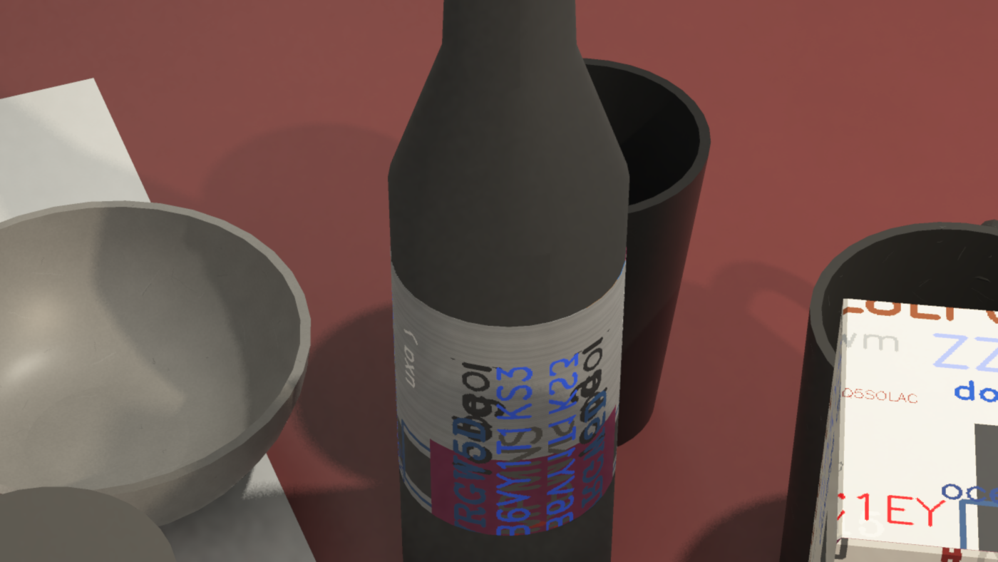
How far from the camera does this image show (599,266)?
569 mm

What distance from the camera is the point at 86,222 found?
71.3 cm

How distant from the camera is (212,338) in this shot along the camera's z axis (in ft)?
2.34

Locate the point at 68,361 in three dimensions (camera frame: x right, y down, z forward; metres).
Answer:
(-0.133, 0.025, 0.716)

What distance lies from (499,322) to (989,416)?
0.18 metres

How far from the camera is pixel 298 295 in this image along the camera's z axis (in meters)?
0.68

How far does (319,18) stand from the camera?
2.851 feet

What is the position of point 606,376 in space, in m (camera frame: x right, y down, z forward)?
(0.028, 0.025, 0.600)

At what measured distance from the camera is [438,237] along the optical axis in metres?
0.56

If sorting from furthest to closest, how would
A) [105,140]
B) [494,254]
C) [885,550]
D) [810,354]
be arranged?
[105,140]
[810,354]
[494,254]
[885,550]

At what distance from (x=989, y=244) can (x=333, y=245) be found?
238mm

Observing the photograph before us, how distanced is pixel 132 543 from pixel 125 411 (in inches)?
18.08

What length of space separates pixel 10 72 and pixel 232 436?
219 mm

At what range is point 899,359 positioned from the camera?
419 millimetres

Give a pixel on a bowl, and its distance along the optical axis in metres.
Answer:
[143,353], 0.719 metres

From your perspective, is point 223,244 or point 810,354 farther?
point 223,244

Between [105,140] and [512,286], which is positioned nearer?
[512,286]

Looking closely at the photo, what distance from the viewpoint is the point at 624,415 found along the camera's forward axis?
2.263ft
